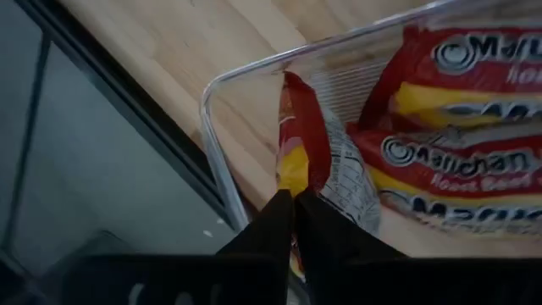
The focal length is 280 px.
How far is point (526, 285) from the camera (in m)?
0.035
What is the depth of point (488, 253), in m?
0.212
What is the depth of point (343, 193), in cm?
12.1
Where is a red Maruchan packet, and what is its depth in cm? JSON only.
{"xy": [458, 178], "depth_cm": 12.1}
